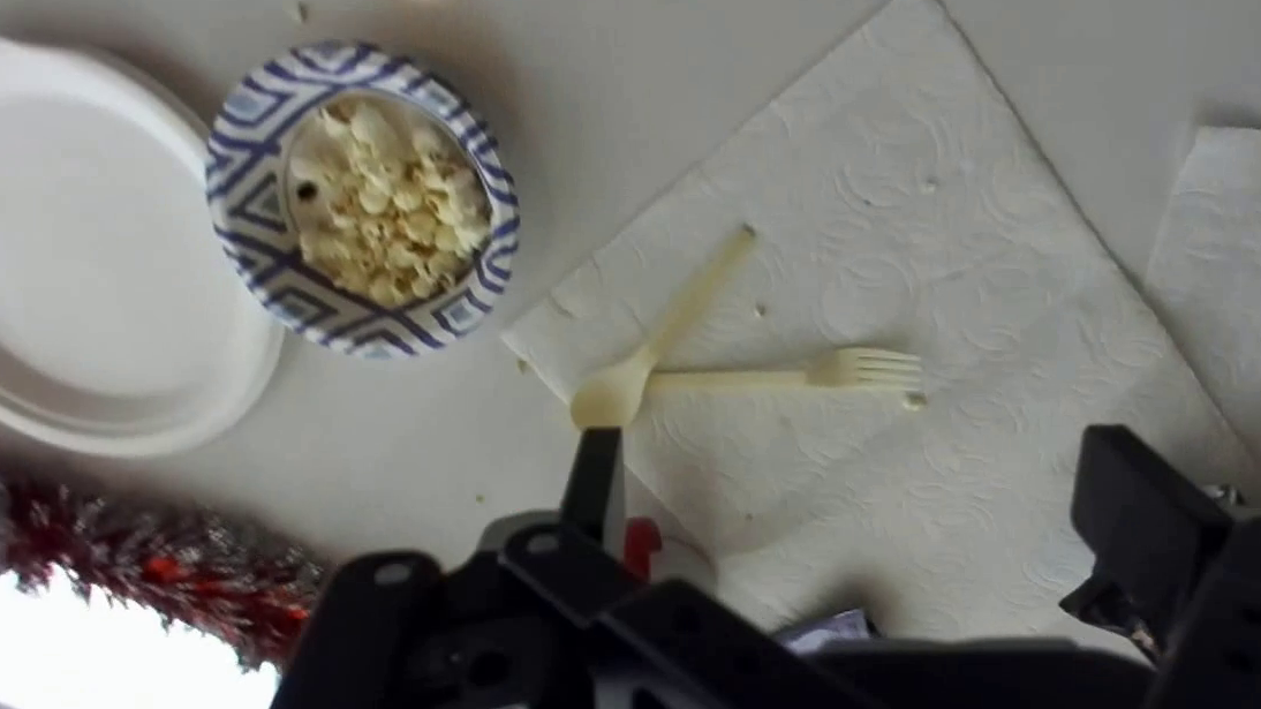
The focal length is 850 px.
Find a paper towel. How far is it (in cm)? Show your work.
Location: (859, 503)
Endpoints: (703, 545), (1084, 225)
Size in the image = sqrt((1084 - 703)^2 + (545 - 225)^2) = 498 px
True size: about 27.9 cm
Distance = focal length * true size / size in the image = 850 * 27.9 / 498 = 47.6 cm
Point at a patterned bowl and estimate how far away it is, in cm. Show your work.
Location: (326, 70)
Endpoints: (277, 58), (448, 343)
Size in the image = sqrt((448 - 277)^2 + (343 - 58)^2) = 332 px
True size: about 15.3 cm
Distance = focal length * true size / size in the image = 850 * 15.3 / 332 = 39.2 cm
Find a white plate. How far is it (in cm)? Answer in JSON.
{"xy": [116, 341], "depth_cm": 47.9}
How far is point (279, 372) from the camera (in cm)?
48.3
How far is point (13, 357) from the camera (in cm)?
48.6
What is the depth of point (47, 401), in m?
0.489
